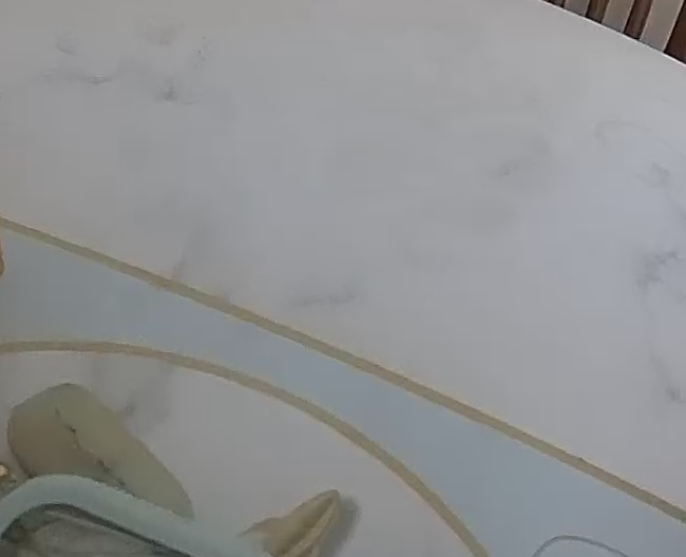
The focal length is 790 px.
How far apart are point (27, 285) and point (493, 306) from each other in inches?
5.52

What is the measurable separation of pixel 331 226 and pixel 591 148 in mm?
133

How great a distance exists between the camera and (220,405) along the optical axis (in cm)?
19.9

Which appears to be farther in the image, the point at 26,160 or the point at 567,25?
the point at 567,25

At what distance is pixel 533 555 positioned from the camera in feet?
0.598

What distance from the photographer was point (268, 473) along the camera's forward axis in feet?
0.612

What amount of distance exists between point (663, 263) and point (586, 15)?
83.4 centimetres

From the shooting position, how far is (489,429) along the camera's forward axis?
0.681 feet

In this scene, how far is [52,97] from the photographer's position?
293 mm

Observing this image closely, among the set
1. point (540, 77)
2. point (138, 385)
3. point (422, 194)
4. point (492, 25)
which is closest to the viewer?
point (138, 385)

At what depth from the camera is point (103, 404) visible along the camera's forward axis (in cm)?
19.3

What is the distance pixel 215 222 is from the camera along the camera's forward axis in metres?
0.249

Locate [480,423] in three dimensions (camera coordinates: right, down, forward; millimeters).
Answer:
(38, 38, 209)

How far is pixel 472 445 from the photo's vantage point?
203mm

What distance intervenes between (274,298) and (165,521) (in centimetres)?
9.7

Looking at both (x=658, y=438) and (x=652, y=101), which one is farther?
(x=652, y=101)

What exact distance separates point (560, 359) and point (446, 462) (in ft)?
0.185

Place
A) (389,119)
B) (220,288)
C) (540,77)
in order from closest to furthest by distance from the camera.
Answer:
(220,288), (389,119), (540,77)

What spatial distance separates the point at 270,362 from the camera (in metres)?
0.212

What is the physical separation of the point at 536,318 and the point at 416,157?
0.082m

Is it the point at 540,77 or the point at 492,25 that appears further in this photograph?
the point at 492,25

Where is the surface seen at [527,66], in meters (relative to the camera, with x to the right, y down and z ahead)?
(0.089, -0.103, 0.360)

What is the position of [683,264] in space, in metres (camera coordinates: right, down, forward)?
(0.128, -0.011, 0.277)
